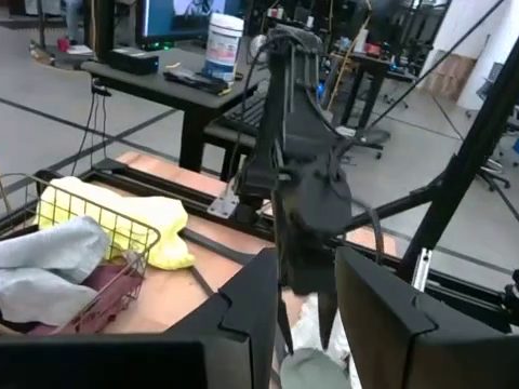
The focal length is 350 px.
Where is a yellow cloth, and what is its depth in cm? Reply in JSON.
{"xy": [158, 212], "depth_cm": 68.0}
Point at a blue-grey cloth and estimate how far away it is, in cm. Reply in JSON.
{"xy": [26, 275], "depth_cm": 42.2}
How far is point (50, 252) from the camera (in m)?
0.46
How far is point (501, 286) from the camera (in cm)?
244.7
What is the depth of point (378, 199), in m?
3.13
